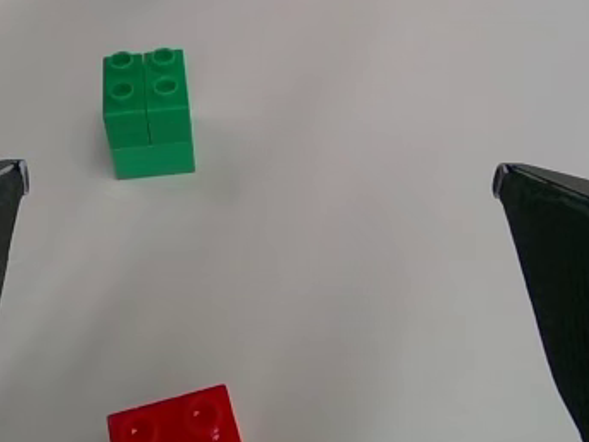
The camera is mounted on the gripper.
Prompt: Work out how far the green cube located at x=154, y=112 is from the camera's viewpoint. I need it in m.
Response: Close to 0.229 m.

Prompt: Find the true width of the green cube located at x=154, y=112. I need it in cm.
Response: I'd say 2.9 cm.

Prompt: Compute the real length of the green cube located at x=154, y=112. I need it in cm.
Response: Around 4.5 cm long.

